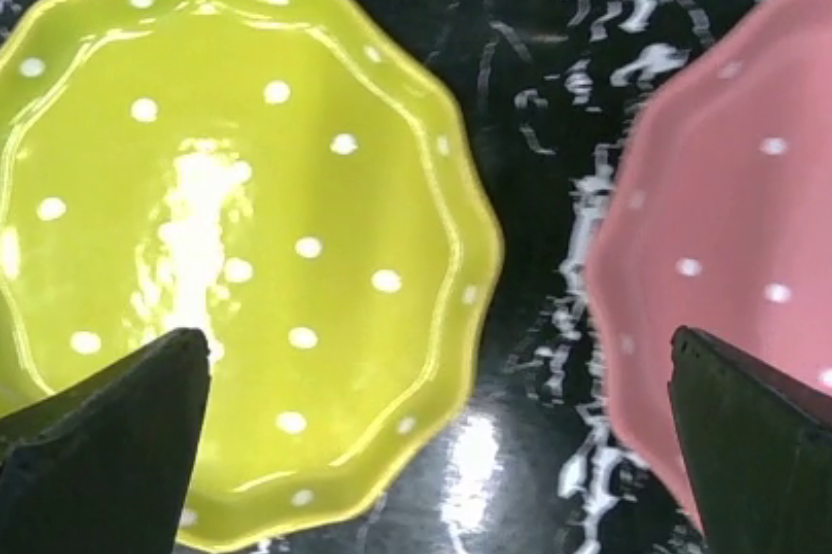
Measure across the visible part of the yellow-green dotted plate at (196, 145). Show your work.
Real size ~ 18.9 cm
Opposite edges: (0, 52), (417, 448)
Size in the image = sqrt((417 - 0)**2 + (448 - 52)**2) = 575 px
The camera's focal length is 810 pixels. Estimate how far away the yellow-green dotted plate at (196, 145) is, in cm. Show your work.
Depth = focal length * real size / size in the image = 810 * 18.9 / 575 = 26.6 cm
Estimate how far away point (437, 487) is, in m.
0.29
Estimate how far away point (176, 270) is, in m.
0.28
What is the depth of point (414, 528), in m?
0.29
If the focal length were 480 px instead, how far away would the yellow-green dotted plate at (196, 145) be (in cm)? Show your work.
Depth = focal length * real size / size in the image = 480 * 18.9 / 575 = 15.8 cm
